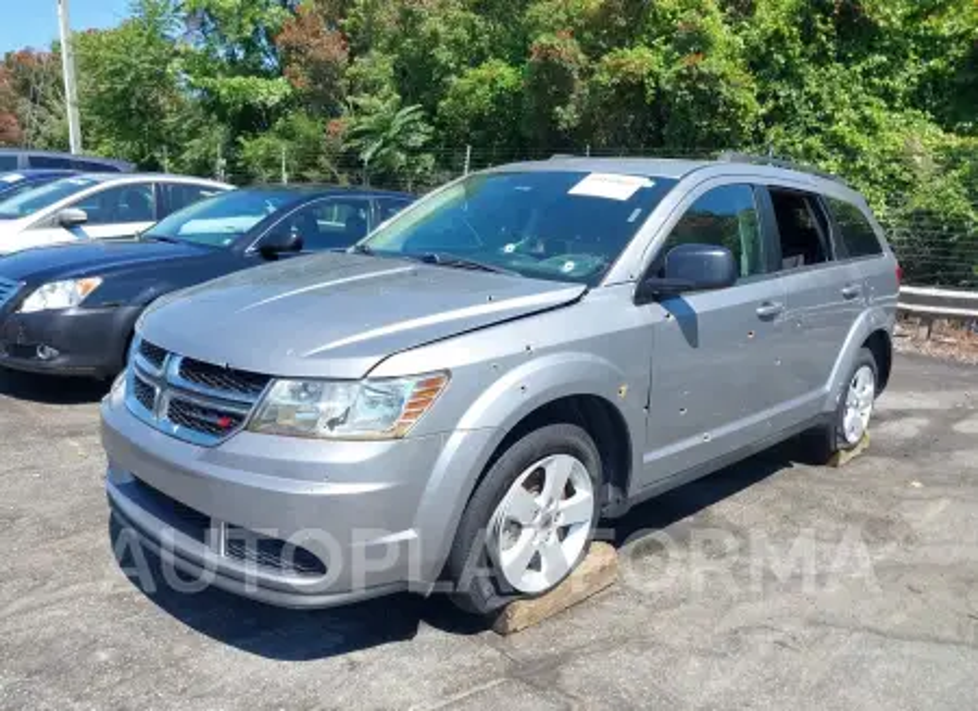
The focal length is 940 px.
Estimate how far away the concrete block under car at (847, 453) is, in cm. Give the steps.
Edges: (828, 465), (870, 435)
Physical size ≈ 32.0 cm
Apparent size = √((870 - 828)² + (465 - 435)²) = 52 px
Depth = focal length · physical size / apparent size = 940 · 32.0 / 52 = 578.5 cm
